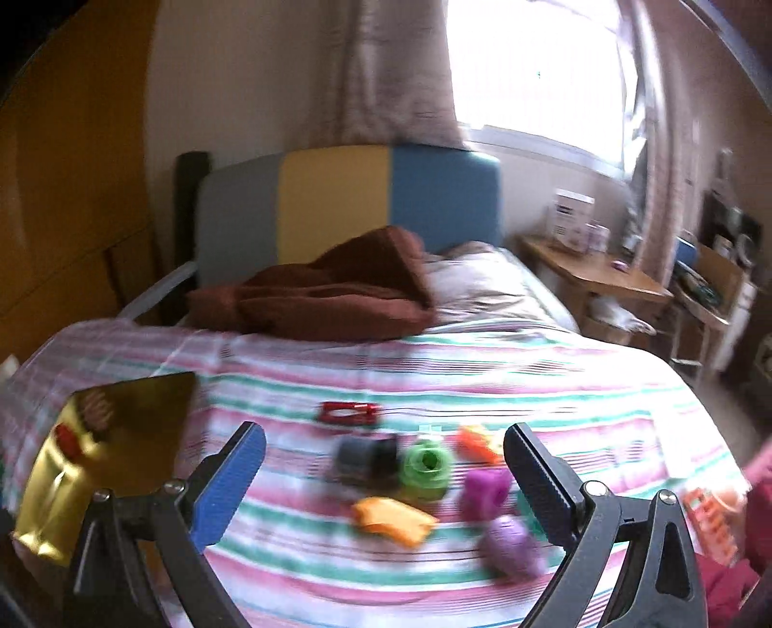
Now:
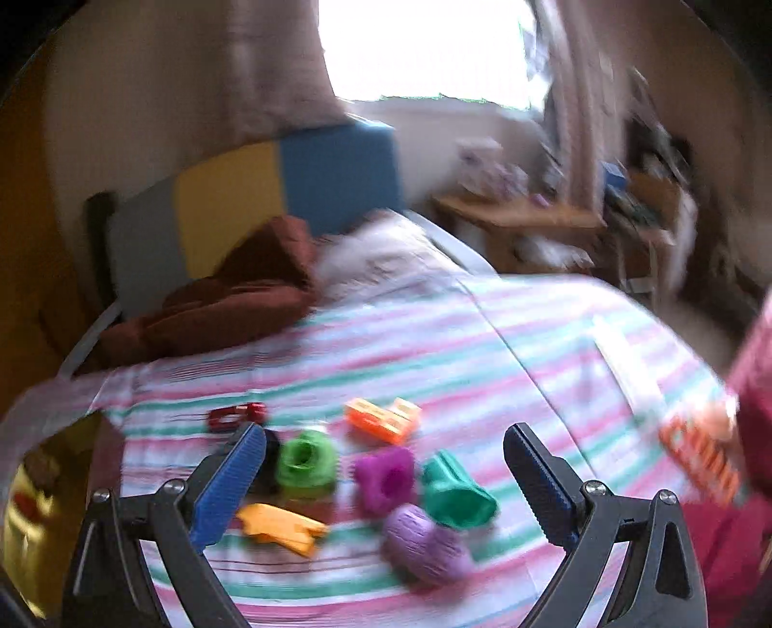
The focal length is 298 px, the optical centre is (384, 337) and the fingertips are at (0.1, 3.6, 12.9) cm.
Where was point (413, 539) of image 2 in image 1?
[508, 542]
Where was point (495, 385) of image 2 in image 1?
[572, 430]
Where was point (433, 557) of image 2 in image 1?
[521, 558]
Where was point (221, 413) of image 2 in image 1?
[334, 406]
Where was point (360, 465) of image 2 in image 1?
[477, 476]
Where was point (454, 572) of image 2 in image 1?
[535, 570]
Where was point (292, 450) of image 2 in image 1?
[418, 454]
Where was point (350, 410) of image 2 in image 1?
[464, 428]
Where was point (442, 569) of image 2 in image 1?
[526, 568]
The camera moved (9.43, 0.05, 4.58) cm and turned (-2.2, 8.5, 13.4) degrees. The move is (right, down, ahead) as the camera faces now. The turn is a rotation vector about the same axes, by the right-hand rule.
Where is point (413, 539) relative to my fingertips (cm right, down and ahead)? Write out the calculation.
Same point in image 1: (508, 542)
Lens distortion: too large to triangulate
Depth by eye ≈ 17.0 cm
Right of the camera ≈ 2.0 cm
Down from the camera ≈ 13.9 cm
From the fingertips = (right, down, depth) − fingertips = (2.0, 13.9, 17.0) − (0.1, 3.6, 12.9) = (1.9, 10.3, 4.1) cm
Between the fingers? no
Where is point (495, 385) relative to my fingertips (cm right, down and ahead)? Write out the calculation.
Same point in image 1: (572, 430)
Lens distortion: too large to triangulate
Depth by eye ≈ 30.9 cm
Right of the camera ≈ 12.3 cm
Down from the camera ≈ 5.3 cm
From the fingertips = (right, down, depth) − fingertips = (12.3, 5.3, 30.9) − (0.1, 3.6, 12.9) = (12.2, 1.7, 18.0) cm
Between the fingers? no
